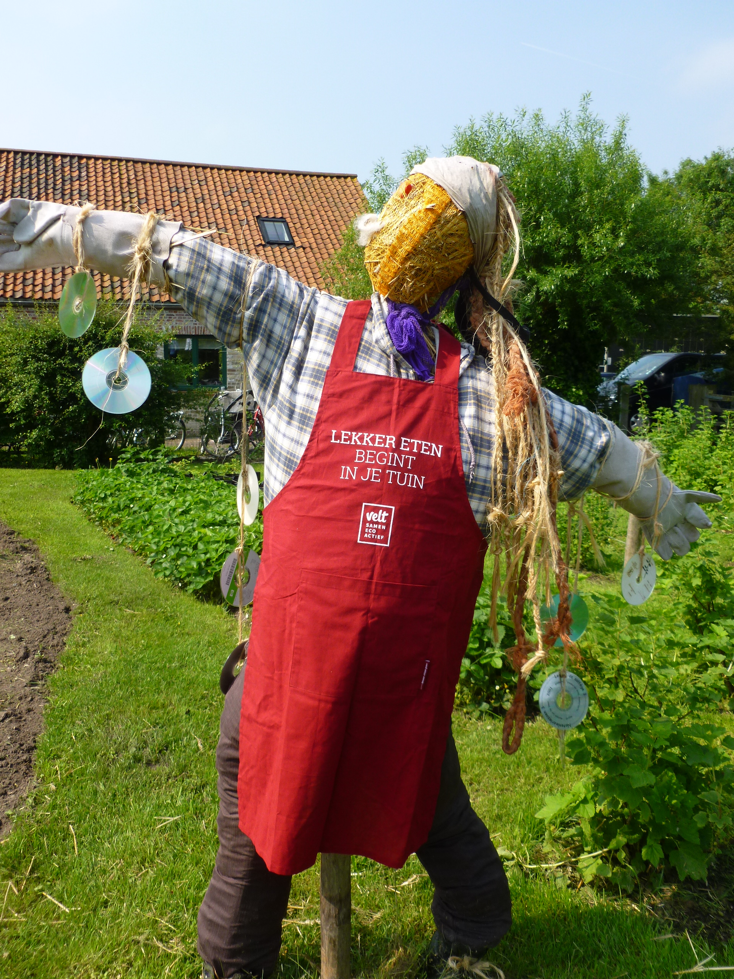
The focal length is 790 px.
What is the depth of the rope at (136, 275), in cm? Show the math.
Endpoints: (148, 212), (123, 369)
Physical size ≈ 28.7 cm
Size in the image = √((148 − 123)² + (369 − 212)²) = 159 px
Distance = focal length × physical size ÷ size in the image = 790 × 28.7 ÷ 159 = 142.6 cm
